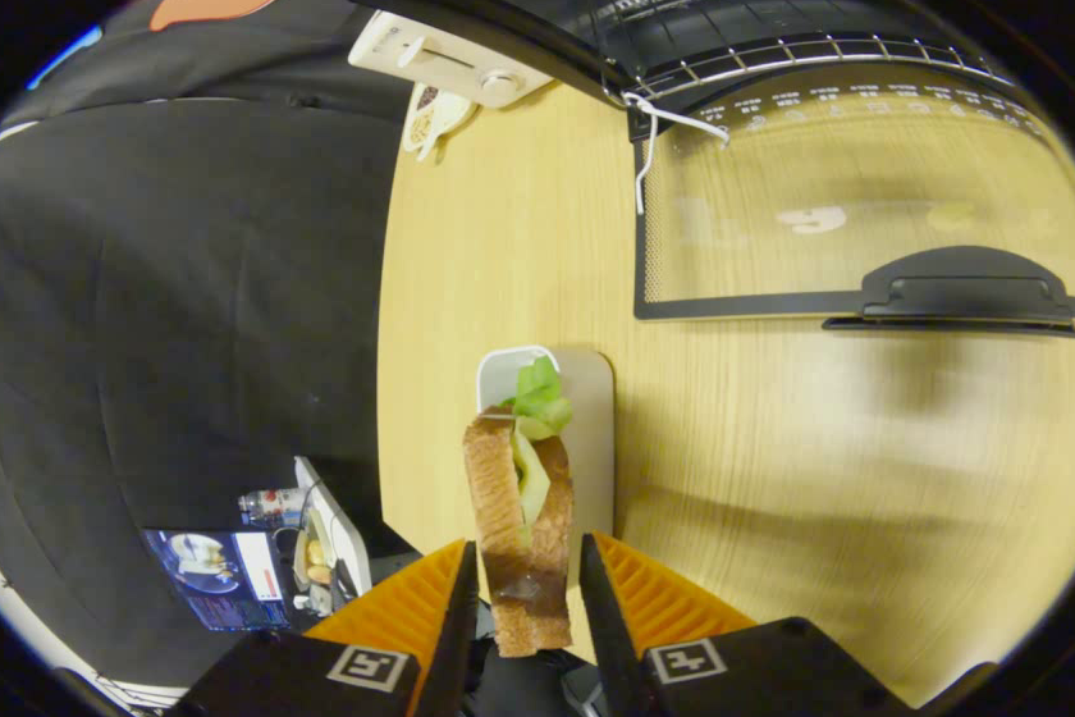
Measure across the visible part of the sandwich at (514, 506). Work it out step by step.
Physical span ≈ 3.1 cm
Opposite edges: (473, 507), (572, 506)
Span in pixels = √((572 - 473)² + (507 - 506)²) = 99 px
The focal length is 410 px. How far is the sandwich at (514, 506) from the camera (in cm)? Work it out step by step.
Depth = focal length · physical span / span in pixels = 410 · 3.1 / 99 = 12.8 cm
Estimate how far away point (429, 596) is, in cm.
9.9
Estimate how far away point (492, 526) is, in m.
0.123
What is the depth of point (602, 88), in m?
0.183
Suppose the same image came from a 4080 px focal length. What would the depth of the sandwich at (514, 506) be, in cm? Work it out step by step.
Depth = focal length · physical span / span in pixels = 4080 · 3.1 / 99 = 127.8 cm
